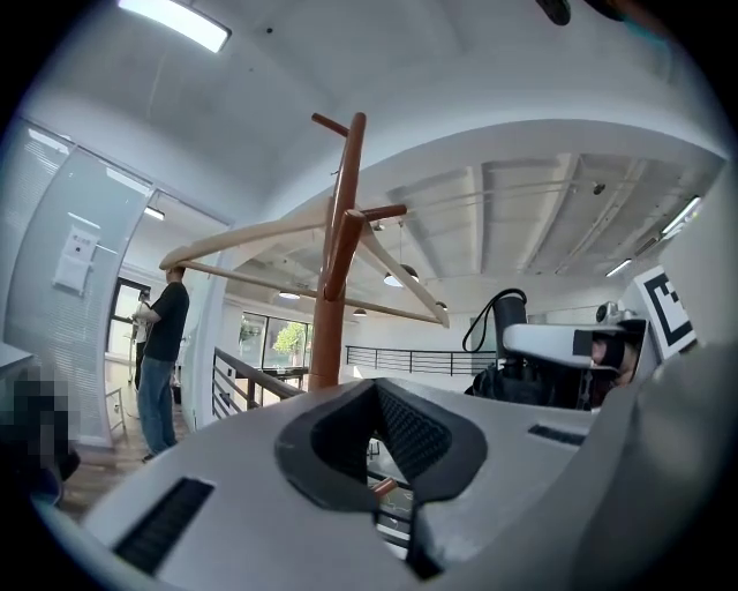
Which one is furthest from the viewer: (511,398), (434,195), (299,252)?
(299,252)

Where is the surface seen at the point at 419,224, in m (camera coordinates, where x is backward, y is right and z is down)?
(-3.208, 0.954, -1.385)

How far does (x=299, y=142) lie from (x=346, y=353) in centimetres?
663.8

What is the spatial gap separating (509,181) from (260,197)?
3.736m

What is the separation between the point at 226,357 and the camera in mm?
1440

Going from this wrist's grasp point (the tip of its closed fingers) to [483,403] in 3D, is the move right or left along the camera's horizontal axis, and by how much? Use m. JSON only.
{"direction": "right", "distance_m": 0.045}

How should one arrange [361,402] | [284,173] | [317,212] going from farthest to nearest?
[284,173] → [317,212] → [361,402]

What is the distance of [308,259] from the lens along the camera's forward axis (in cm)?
418.0

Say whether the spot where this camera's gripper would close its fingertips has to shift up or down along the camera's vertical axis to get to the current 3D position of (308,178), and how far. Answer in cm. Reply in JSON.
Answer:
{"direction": "up", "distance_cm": 106.2}

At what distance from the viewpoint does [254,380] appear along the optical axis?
1068 millimetres

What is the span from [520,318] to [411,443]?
14.7cm

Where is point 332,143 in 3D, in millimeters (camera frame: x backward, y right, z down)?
(-1376, -371, -1492)

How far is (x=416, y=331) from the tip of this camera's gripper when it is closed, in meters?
5.953

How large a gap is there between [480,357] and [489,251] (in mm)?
3127

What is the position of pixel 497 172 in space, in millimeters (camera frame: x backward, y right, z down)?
(-2072, 2031, -1962)

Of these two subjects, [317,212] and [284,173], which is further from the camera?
[284,173]

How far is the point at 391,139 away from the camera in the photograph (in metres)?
0.835

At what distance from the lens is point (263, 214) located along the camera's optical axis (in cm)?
163.5

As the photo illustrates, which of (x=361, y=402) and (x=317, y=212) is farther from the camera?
(x=317, y=212)

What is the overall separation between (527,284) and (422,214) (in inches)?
168.72

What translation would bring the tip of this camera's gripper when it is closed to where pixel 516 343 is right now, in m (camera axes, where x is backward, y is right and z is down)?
(-0.008, 0.113, -0.013)

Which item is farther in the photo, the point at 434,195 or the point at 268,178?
the point at 434,195

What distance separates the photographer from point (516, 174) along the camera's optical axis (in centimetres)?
196.2

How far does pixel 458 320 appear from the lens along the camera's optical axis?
518.9cm

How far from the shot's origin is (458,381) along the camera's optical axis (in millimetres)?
4682

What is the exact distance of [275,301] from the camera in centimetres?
478.1

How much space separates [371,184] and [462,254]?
3933 mm
